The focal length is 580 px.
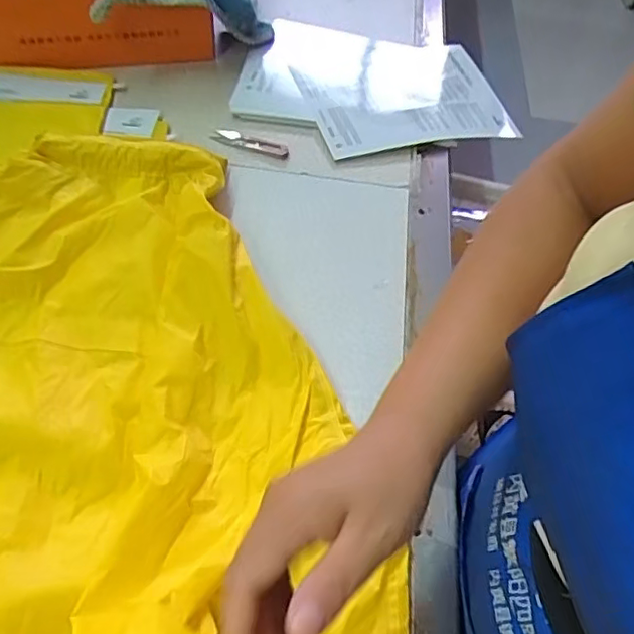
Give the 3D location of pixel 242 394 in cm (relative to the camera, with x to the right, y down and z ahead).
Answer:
(-6.7, 7.0, 52.0)

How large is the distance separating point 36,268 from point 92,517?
24.5 cm

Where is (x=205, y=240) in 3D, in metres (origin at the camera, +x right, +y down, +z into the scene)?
(-0.106, -0.073, 0.555)

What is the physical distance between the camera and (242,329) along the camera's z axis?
21.25 inches

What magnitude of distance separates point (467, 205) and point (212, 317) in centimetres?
111.9

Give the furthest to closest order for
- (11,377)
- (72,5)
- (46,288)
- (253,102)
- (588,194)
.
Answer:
(253,102)
(72,5)
(46,288)
(11,377)
(588,194)

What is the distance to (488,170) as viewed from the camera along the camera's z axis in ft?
7.003

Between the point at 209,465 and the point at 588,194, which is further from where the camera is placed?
the point at 209,465

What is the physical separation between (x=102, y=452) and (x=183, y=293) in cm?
15.8

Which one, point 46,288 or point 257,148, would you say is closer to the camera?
point 46,288

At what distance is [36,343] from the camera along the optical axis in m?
0.524

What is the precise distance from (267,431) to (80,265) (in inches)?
9.72

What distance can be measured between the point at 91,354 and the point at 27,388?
0.196ft

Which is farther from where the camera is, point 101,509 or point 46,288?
point 46,288

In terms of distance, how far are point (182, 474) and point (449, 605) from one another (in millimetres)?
241

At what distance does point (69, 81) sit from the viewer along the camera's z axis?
72.3cm

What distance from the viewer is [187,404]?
1.641 feet

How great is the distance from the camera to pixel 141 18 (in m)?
0.716

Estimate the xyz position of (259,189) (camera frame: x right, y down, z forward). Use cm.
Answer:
(-7.0, -15.3, 70.0)

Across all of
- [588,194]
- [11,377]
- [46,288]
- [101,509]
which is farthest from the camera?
[46,288]

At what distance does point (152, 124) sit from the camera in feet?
2.413

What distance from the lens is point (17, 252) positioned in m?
0.551

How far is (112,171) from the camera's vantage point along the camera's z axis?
63.2 cm
